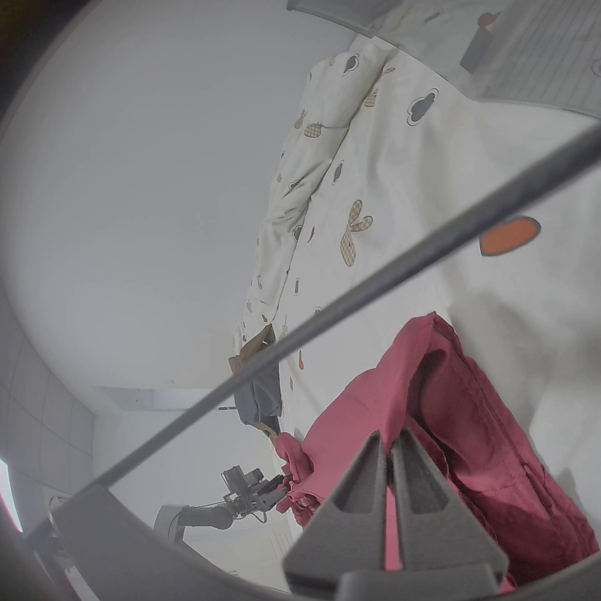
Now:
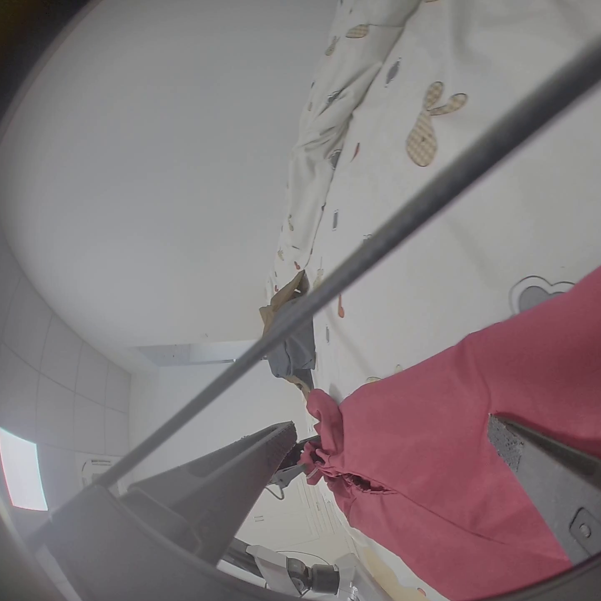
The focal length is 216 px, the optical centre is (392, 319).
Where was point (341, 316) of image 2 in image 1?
[301, 368]
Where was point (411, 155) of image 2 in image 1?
[342, 254]
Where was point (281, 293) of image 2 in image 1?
[250, 344]
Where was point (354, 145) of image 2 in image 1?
[311, 227]
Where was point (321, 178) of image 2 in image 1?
[286, 248]
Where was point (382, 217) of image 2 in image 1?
[326, 296]
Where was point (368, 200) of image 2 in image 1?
[318, 280]
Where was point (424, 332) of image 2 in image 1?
[350, 381]
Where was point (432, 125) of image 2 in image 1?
[352, 238]
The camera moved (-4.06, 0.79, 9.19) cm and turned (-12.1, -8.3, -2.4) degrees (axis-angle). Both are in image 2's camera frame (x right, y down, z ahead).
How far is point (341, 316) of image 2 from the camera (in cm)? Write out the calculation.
Same point in image 1: (301, 368)
Lens distortion: small
With the camera's turn undone = (301, 368) rotated by (12.1, 8.3, 2.4) degrees = (337, 317)
Parallax in x = 337 - 341 = -4 px, too small to triangulate
Estimated depth ≈ 37.9 cm
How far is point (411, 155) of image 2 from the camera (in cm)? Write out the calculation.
Same point in image 1: (342, 254)
Lens distortion: too large to triangulate
Estimated depth ≈ 17.6 cm
